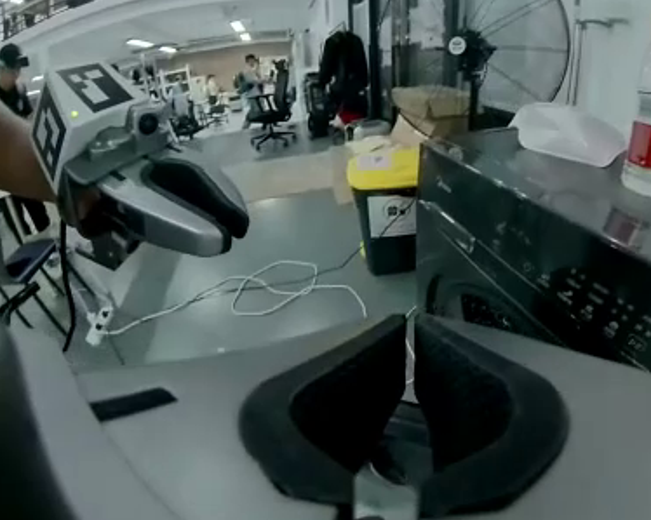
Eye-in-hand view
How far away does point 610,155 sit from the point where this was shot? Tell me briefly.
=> 0.21 m or so.
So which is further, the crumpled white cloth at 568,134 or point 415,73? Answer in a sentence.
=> Point 415,73 is the farther one.
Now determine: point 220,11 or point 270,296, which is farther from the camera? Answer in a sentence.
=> My answer is point 220,11.
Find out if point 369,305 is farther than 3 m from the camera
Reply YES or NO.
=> NO
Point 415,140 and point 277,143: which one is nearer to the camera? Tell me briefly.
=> Point 415,140.
